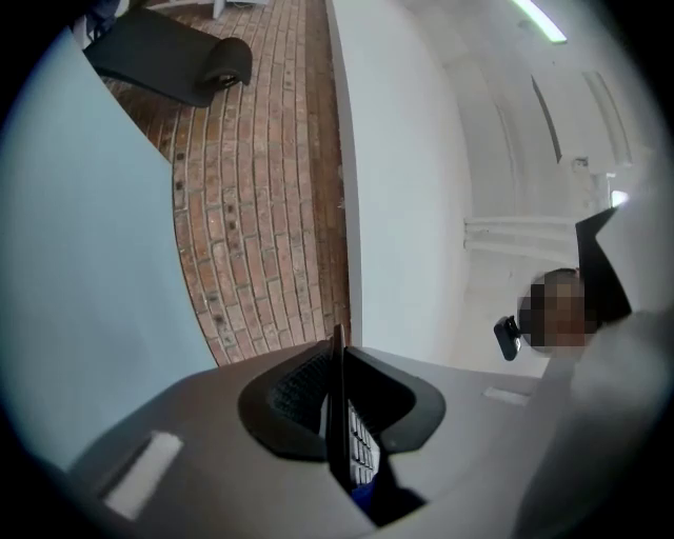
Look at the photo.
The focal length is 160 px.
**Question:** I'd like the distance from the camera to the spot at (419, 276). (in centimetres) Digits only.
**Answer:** 91.7

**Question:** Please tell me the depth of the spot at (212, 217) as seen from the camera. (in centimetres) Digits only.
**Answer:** 46.2

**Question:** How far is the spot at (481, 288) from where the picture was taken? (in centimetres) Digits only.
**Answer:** 142.0

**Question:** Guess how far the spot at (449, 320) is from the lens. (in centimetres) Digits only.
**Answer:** 141.5

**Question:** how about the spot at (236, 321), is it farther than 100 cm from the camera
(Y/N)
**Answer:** N.

